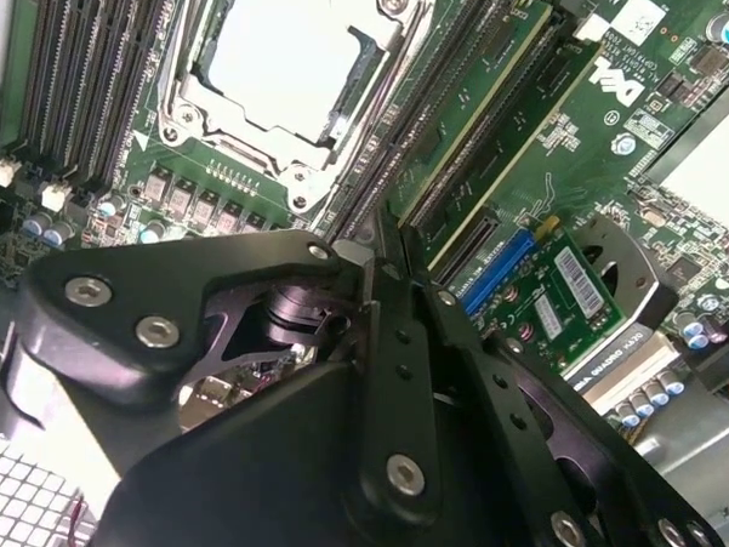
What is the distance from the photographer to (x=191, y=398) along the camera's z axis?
233 mm

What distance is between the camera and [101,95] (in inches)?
6.80

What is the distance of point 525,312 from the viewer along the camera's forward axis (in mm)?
174

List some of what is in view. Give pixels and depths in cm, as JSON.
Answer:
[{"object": "CPU socket", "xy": [277, 61], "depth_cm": 16.0}]

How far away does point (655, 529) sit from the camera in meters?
0.081

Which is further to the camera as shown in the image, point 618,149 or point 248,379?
point 248,379

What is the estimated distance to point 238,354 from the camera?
10.1 cm

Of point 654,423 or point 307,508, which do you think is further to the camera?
point 654,423

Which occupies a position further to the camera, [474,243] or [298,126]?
[474,243]

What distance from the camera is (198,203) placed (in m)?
0.191

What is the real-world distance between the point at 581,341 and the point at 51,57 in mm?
203

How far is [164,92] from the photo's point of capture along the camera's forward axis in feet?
0.567

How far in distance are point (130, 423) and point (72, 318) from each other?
17mm

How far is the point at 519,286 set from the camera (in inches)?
7.27

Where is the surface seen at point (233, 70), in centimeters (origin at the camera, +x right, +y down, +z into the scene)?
(-4.5, -7.0, 16.2)

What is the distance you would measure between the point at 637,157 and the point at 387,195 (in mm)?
94

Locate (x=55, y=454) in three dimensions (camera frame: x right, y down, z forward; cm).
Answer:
(-4.7, 2.7, 7.2)
